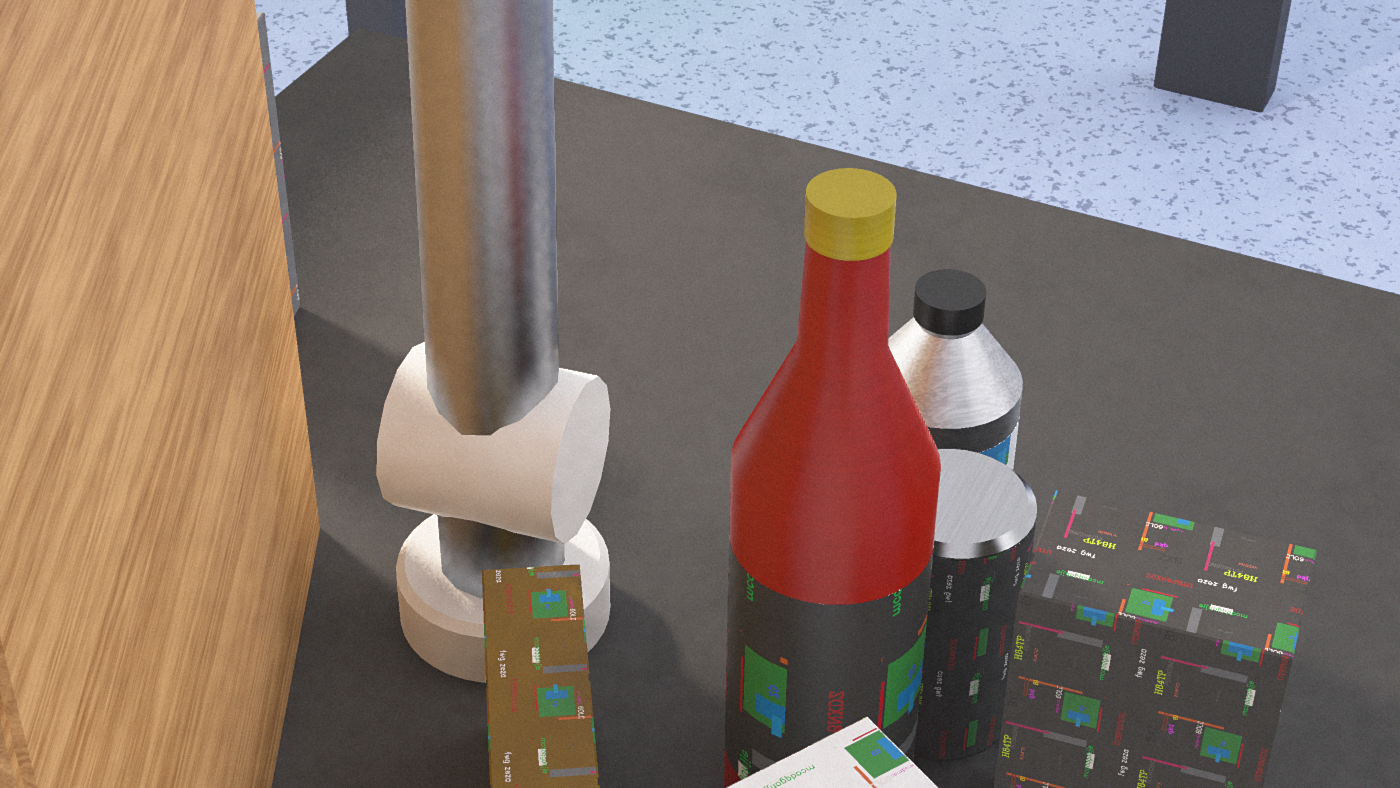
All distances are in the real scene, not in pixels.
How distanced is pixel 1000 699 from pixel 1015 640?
125mm

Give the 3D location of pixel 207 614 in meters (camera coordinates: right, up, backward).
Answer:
(-0.176, -0.079, -0.829)

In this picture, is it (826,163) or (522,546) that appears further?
(826,163)

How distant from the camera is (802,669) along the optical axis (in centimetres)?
85.3

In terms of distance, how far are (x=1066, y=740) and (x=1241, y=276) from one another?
46.4 centimetres

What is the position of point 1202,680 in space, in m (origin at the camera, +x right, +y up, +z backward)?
(0.178, -0.102, -0.822)

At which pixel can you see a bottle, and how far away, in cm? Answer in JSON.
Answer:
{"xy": [831, 507], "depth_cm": 80.7}

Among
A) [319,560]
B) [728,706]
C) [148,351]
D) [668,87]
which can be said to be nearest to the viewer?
[148,351]

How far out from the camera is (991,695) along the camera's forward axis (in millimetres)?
954

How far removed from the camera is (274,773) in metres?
0.966

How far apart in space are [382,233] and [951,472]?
46.0 centimetres

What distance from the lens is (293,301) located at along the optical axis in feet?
3.981

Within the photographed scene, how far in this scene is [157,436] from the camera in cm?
74.8

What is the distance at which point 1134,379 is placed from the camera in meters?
1.182

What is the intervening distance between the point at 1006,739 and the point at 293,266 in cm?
50.6

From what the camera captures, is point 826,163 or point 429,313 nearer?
point 429,313

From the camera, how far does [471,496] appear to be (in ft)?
3.124

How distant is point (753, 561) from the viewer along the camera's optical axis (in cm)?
83.7
